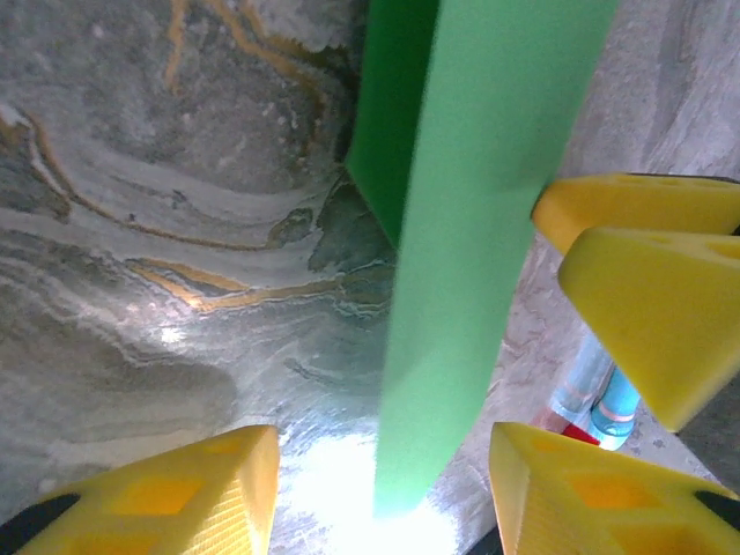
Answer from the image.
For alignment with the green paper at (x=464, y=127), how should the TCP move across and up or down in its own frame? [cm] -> 1.7 cm to the right, 5.9 cm up.
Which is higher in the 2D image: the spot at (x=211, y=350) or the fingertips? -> The spot at (x=211, y=350).
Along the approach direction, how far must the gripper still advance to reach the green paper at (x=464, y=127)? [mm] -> 33 mm.
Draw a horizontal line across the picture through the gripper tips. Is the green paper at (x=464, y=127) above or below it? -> Above.
